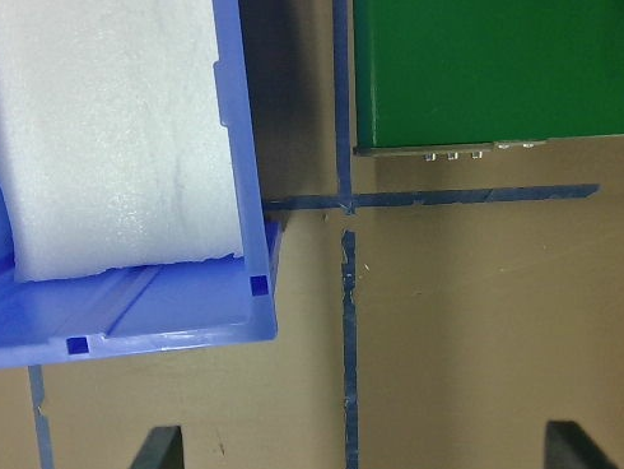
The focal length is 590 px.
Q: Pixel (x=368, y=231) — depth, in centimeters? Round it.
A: 43cm
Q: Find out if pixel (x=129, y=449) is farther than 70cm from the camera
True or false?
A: False
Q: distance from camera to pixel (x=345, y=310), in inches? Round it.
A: 17in
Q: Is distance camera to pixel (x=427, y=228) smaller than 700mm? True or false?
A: True
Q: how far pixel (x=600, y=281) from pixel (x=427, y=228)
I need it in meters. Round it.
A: 0.14m
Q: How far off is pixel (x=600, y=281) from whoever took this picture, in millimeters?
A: 443mm
